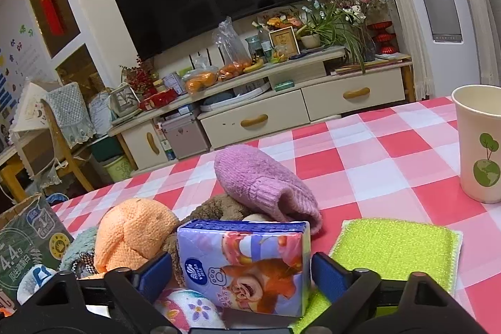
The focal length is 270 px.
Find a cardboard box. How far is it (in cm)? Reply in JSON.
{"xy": [27, 236], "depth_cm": 24.5}
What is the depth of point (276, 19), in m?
1.196
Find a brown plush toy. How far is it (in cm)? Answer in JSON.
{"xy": [220, 206], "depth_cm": 19.7}
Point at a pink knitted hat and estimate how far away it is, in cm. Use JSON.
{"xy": [250, 176], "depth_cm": 17.6}
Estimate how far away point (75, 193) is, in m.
1.875
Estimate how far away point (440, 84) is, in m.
0.909
